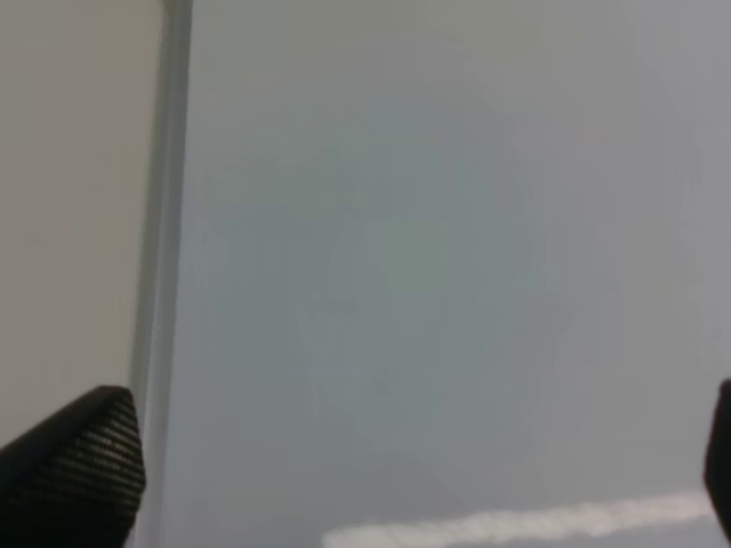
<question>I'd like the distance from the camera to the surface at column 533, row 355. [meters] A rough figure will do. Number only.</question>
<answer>0.41</answer>
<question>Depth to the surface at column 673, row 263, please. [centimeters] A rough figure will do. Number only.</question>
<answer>44</answer>
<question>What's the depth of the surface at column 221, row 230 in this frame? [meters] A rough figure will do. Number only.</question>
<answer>0.43</answer>
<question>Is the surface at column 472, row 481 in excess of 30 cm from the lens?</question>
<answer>yes</answer>
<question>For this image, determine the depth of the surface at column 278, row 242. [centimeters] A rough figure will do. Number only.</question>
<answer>43</answer>
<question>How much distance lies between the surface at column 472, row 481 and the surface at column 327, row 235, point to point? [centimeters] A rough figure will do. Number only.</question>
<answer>17</answer>
